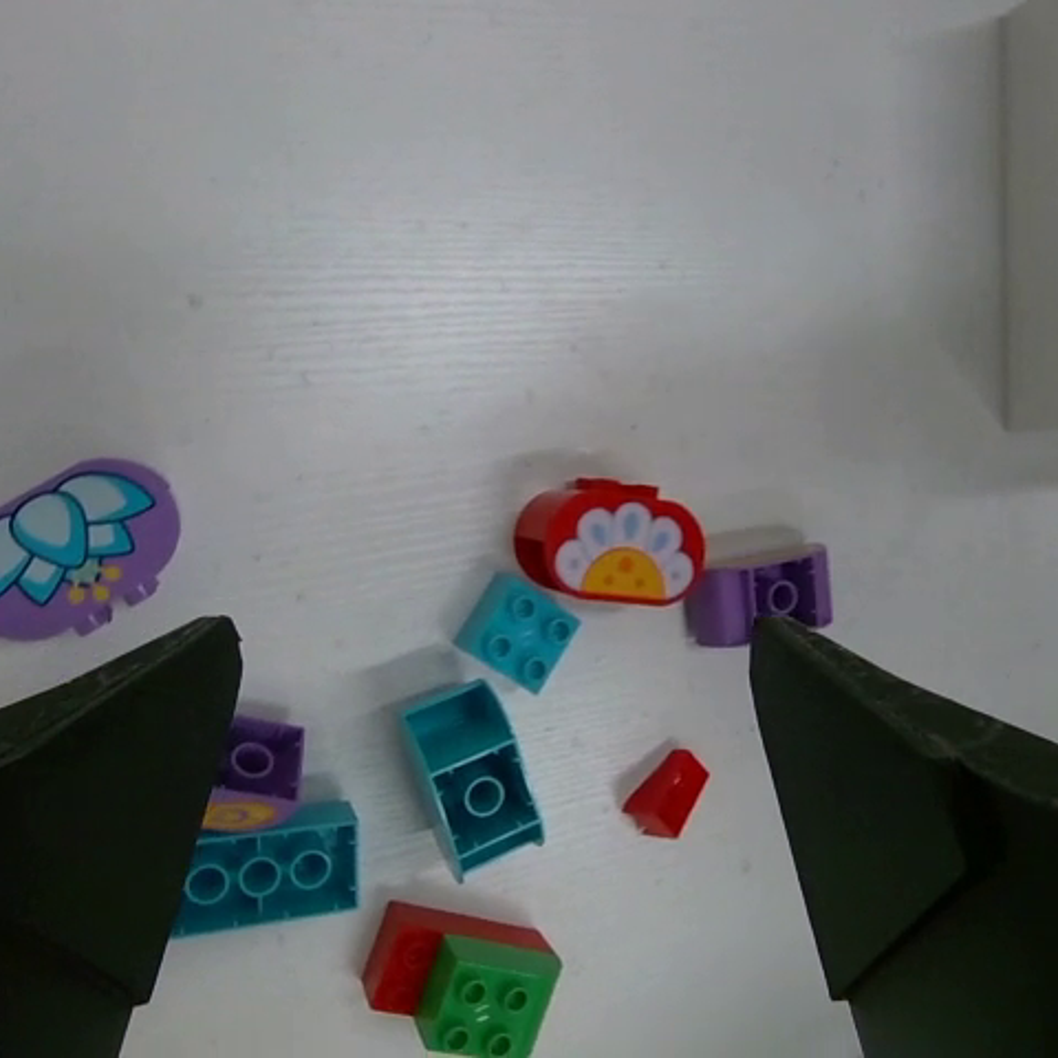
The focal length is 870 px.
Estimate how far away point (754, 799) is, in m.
0.367
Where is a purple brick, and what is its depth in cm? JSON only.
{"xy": [263, 748], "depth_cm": 27.6}
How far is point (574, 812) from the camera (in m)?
0.338
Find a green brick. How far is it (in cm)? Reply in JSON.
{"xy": [488, 990], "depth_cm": 28.5}
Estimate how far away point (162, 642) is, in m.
0.130
